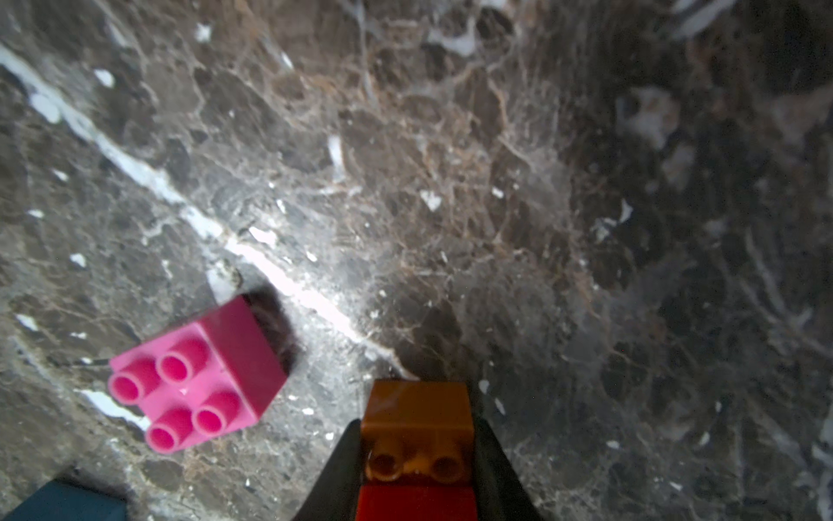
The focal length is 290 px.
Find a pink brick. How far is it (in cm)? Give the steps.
Position in the image: (198, 383)
Opposite edges: (172, 330), (223, 434)
Span in pixels = √((223 − 172)² + (434 − 330)²) = 116 px
True span ≈ 3.0 cm
Distance from the camera = focal length × true span ÷ span in pixels = 290 × 3.0 ÷ 116 = 7.5 cm
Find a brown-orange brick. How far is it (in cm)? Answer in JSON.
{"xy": [418, 405], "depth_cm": 8.8}
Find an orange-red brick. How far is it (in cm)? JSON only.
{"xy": [418, 502], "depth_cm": 7.8}
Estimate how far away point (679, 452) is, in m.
0.10
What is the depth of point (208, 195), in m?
0.09
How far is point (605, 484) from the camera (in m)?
0.11
